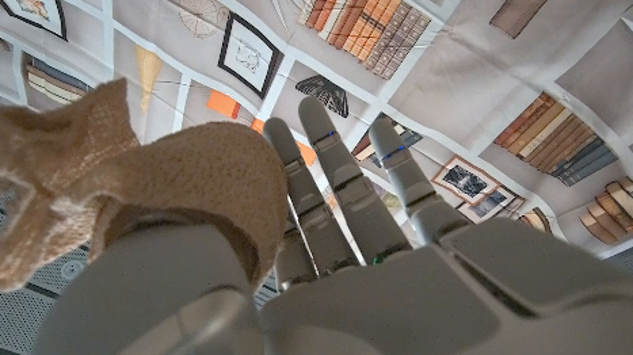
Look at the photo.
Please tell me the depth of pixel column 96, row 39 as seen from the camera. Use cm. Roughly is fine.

57 cm

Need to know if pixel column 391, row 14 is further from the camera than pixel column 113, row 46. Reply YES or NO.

NO

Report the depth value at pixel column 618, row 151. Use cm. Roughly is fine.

59 cm

